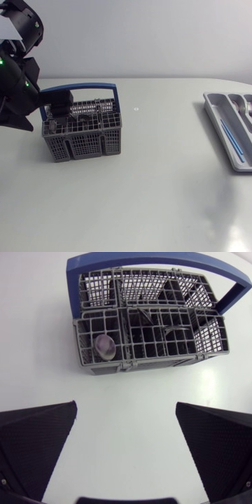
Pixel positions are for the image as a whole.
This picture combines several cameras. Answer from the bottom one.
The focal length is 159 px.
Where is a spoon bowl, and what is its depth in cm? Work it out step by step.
Location: (105, 344)
Edges: (96, 337), (114, 356)
Size in the image = √((114 − 96)² + (356 − 337)²) = 26 px
True size ≈ 2.8 cm
Distance from the camera = focal length × true size / size in the image = 159 × 2.8 / 26 = 17.1 cm
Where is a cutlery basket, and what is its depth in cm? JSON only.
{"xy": [147, 329], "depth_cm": 19.8}
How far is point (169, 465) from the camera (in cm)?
28.2
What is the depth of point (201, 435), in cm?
7.3
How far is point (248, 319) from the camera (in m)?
0.368
